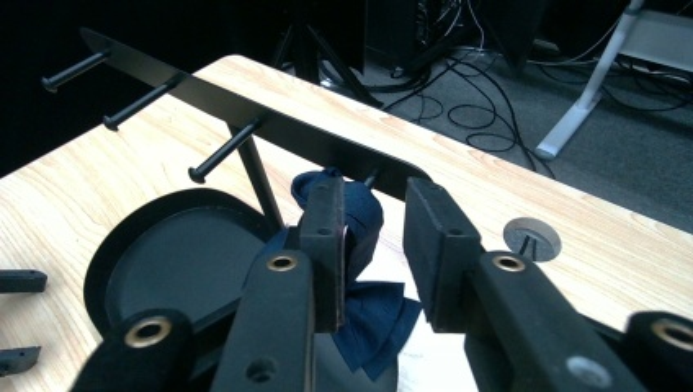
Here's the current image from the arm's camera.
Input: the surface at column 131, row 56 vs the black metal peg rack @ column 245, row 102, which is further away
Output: The surface at column 131, row 56 lies farther out.
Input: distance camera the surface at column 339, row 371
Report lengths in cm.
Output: It's about 26.2 cm away.
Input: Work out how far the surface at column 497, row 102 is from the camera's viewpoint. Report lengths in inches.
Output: 59.1 in from the camera.
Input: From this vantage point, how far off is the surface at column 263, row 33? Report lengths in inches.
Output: The surface at column 263, row 33 sits about 54.6 in away.
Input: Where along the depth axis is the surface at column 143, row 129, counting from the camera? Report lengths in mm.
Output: 489 mm, roughly.
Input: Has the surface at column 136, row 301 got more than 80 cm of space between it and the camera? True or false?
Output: false
